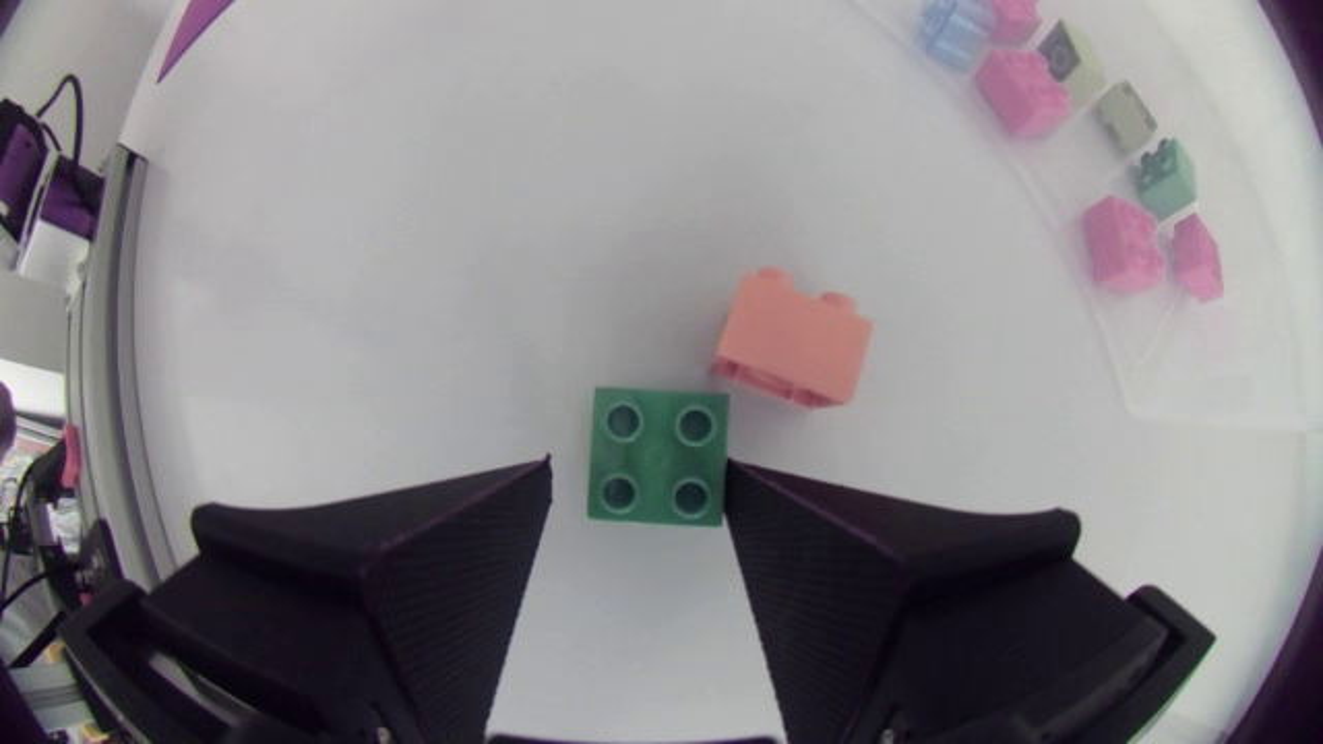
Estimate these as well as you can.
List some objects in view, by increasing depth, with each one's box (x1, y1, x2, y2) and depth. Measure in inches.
1. bright pink toy brick: [713, 269, 872, 409]; 3.7 in
2. green toy brick: [587, 389, 728, 527]; 4.1 in
3. light blue toy brick: [920, 0, 996, 70]; 4.4 in

